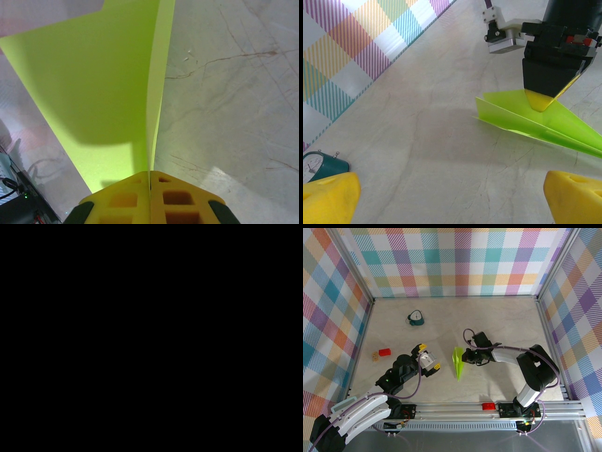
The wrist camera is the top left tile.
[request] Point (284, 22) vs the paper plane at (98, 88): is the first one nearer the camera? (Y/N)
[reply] Y
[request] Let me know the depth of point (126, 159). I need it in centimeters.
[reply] 12.5 centimeters
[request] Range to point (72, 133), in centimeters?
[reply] 12.7 centimeters
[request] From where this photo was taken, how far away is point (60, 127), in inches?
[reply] 5.0 inches
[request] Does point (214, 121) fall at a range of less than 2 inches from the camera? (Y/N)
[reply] N
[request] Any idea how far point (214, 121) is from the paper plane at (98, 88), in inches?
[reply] 2.7 inches
